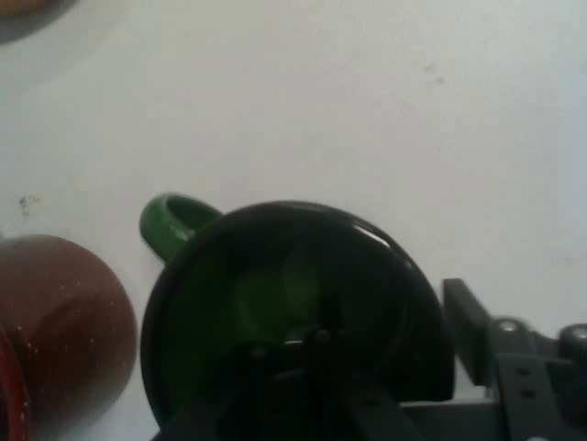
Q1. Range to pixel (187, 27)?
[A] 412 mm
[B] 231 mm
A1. [B] 231 mm

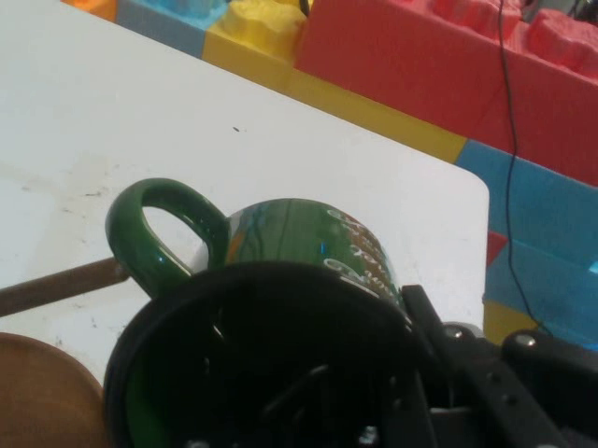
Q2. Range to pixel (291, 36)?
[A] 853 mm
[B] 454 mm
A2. [A] 853 mm

